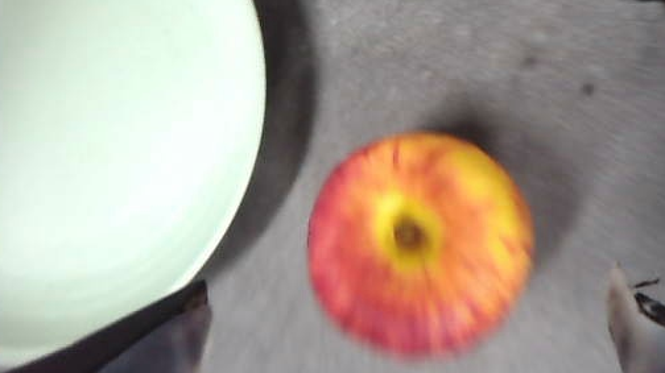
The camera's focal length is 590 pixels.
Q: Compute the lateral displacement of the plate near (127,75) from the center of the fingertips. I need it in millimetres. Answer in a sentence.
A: To line the gripper up with the plate near (127,75), it needs to move 118 mm to the left.
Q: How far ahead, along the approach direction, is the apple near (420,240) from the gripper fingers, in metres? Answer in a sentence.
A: Looking down the gripper's axis, the fingertips are behind the apple near (420,240) by 0.042 m.
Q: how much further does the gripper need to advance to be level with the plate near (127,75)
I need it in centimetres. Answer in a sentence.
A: The along-axis distance from the fingertips to the plate near (127,75) works out to 13.0 cm.
